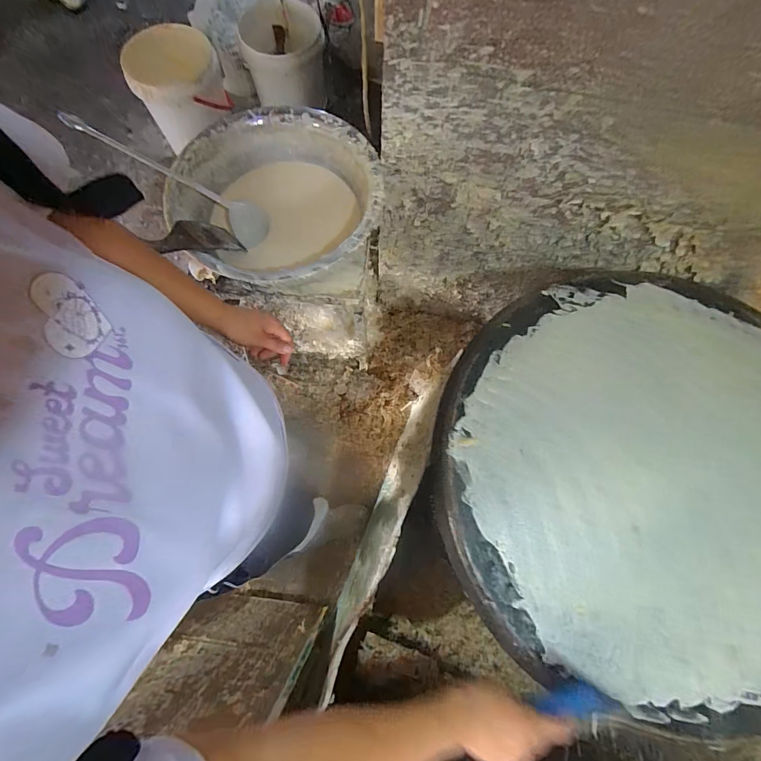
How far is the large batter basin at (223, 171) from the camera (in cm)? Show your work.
Endpoints: (163, 199), (383, 199)
True span ≈ 46.4 cm
Apparent span = 383 - 163 = 220 px
Focal length ≈ 400 px
Depth = focal length · true span / apparent span = 400 · 46.4 / 220 = 84.4 cm
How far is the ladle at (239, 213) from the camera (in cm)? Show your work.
Endpoints: (58, 118), (269, 222)
True span ≈ 47.2 cm
Apparent span = √((269 - 58)² + (222 - 118)²) = 235 px
Depth = focal length · true span / apparent span = 400 · 47.2 / 235 = 80.3 cm
